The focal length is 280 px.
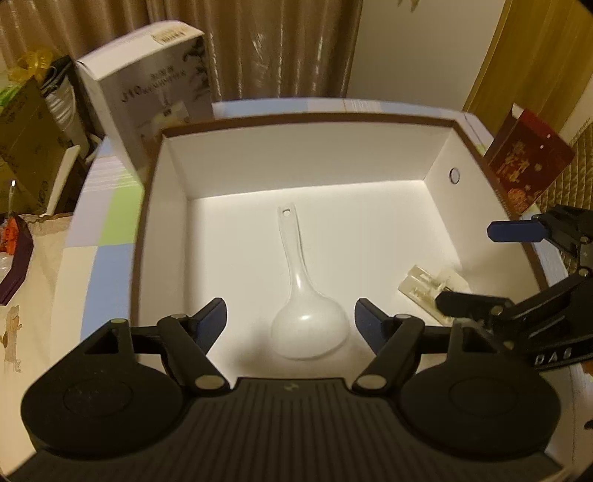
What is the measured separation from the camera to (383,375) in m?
0.062

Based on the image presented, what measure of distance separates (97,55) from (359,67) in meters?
1.167

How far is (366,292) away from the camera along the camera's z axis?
0.287 metres

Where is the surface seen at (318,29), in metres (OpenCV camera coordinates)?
(0.124, -0.952, 1.007)

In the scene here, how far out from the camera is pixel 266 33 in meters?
1.026

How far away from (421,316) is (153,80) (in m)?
0.393

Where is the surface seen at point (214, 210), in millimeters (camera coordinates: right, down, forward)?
(-94, -32, 331)

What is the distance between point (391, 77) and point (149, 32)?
858mm

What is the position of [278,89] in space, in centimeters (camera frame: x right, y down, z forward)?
(-6.5, -76.9, 130.8)

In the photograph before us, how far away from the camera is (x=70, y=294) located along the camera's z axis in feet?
0.845

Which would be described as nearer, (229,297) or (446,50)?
(229,297)

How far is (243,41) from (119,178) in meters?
1.090

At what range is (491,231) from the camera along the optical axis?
0.198 meters

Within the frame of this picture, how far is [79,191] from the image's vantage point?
3.275 ft

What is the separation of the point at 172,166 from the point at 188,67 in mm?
121

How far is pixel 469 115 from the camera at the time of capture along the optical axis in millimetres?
503

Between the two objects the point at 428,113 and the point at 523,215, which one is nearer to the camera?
the point at 523,215

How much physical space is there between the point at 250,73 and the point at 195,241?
48.59 inches

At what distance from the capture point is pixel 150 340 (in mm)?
86

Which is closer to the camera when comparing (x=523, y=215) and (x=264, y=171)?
(x=264, y=171)

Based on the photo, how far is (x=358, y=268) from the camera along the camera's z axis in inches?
11.86

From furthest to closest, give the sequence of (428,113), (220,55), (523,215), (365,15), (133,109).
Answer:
(220,55), (365,15), (428,113), (523,215), (133,109)

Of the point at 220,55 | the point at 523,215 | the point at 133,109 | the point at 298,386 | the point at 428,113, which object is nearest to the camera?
the point at 298,386
